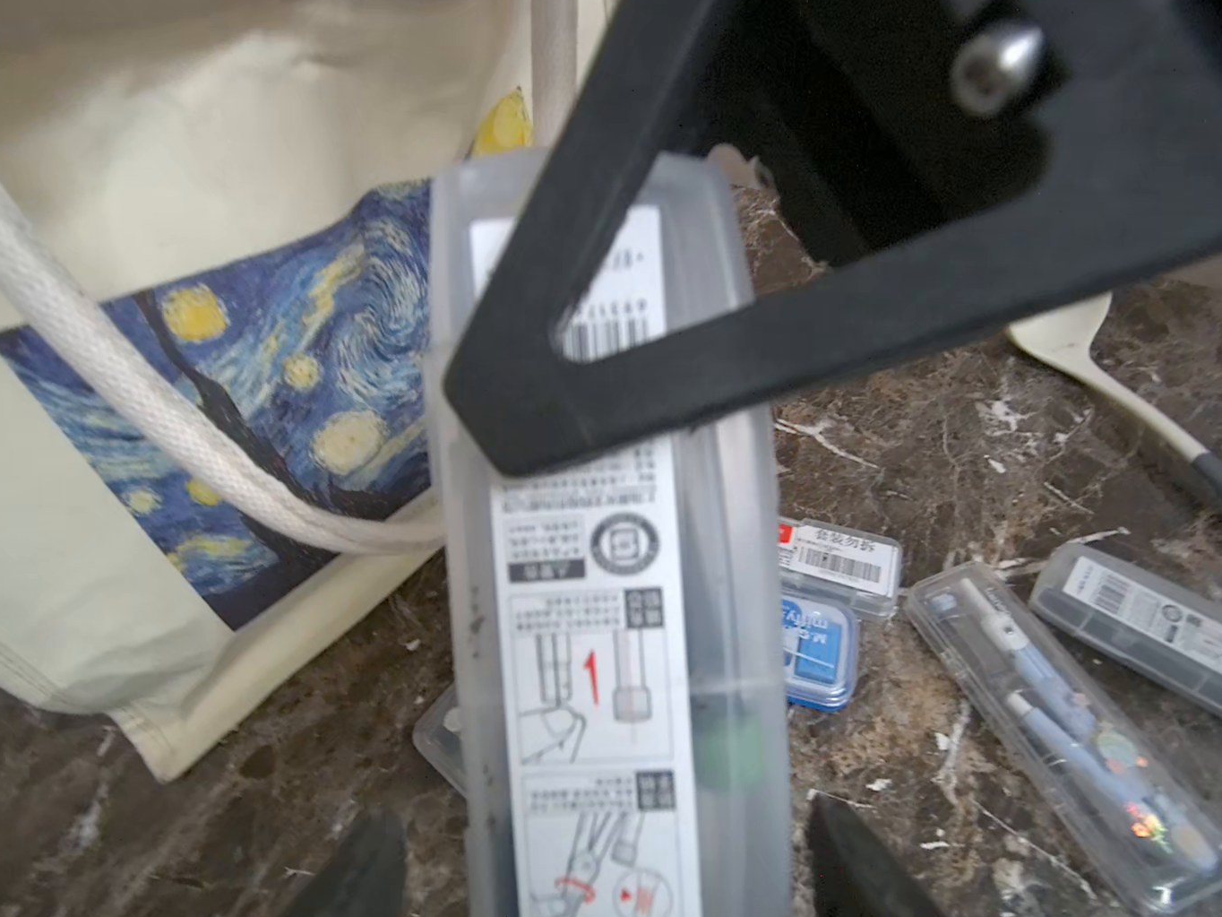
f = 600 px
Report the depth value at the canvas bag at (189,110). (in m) 0.161
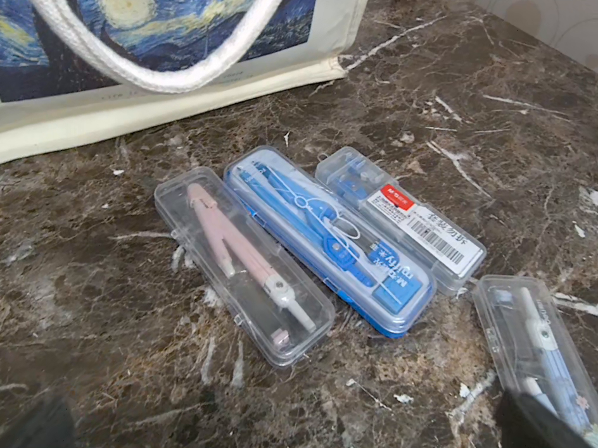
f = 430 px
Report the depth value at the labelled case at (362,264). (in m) 0.263
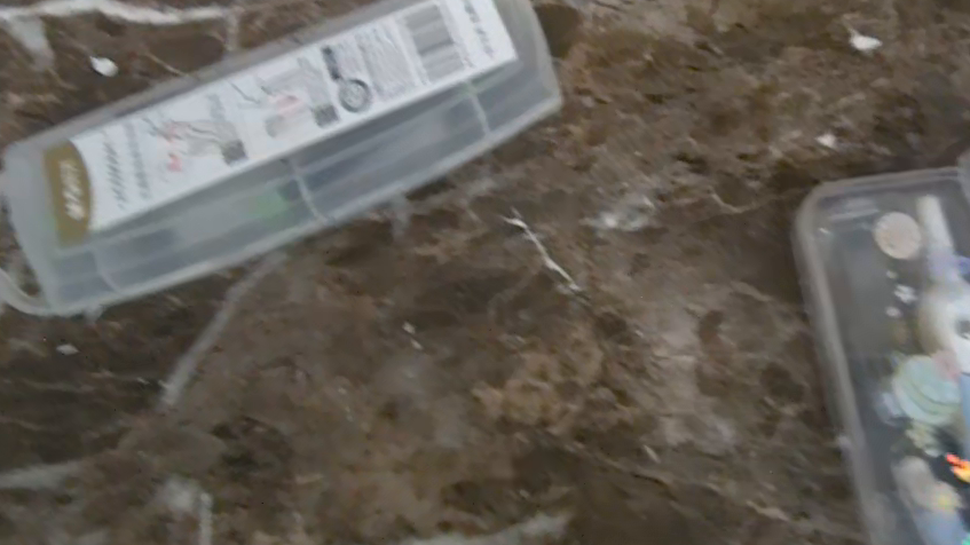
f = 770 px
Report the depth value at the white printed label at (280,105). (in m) 0.182
